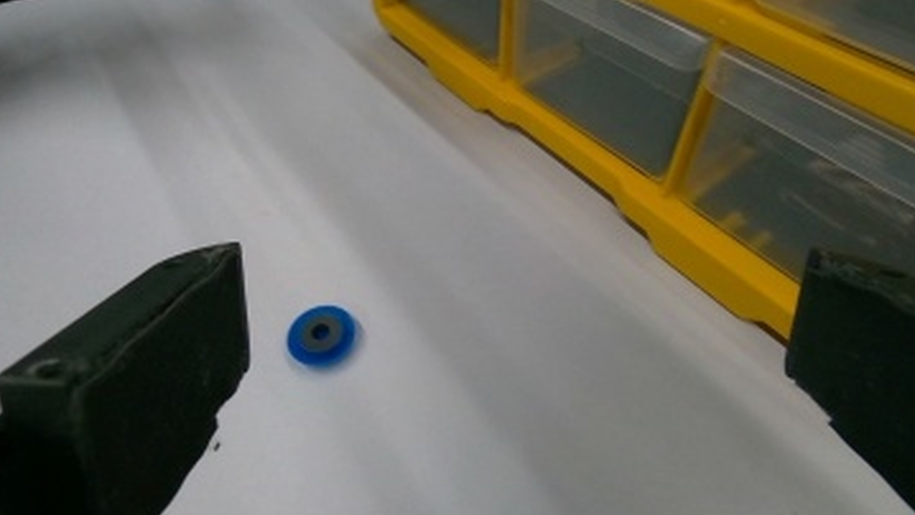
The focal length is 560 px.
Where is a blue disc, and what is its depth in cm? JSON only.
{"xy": [324, 327], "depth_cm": 24.0}
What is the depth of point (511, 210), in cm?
29.0
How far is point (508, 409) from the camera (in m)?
0.218
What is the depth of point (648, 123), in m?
0.254
